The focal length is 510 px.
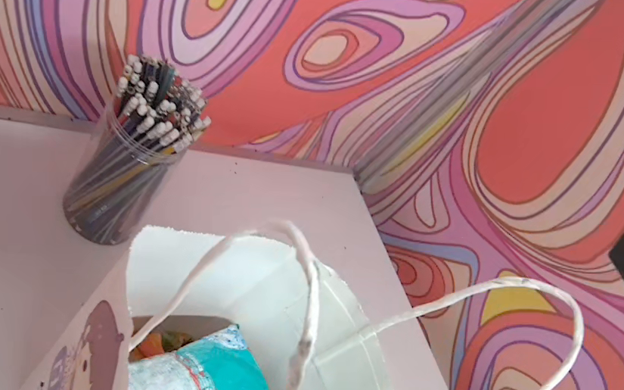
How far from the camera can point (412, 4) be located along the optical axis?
0.77 m

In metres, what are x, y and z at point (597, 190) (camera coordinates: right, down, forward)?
(0.387, 0.002, 0.758)

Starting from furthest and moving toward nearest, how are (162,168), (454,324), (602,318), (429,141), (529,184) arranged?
1. (429,141)
2. (454,324)
3. (529,184)
4. (602,318)
5. (162,168)

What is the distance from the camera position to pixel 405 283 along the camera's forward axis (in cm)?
95.9

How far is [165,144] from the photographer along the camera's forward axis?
459mm

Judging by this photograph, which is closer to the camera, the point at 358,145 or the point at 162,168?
the point at 162,168

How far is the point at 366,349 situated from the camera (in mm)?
333

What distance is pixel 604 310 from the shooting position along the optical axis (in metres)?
0.73

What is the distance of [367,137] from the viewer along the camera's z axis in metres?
0.98

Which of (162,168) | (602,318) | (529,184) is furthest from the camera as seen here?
(529,184)

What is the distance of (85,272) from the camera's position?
510 millimetres

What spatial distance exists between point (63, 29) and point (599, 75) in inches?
27.46

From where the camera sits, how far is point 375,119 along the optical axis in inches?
37.05

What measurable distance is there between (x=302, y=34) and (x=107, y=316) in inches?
21.58

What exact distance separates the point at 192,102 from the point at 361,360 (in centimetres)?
27.4

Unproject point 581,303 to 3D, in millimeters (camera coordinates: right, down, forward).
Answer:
(374, 148, 748)

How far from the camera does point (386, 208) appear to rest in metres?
1.01

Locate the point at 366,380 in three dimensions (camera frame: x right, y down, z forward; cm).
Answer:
(3.5, 11.7, 33.1)

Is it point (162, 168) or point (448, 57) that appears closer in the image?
point (162, 168)

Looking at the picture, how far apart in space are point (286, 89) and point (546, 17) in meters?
0.39

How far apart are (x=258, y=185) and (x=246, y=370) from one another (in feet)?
1.57

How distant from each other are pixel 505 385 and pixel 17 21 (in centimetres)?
80.9

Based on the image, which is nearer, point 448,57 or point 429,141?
point 448,57
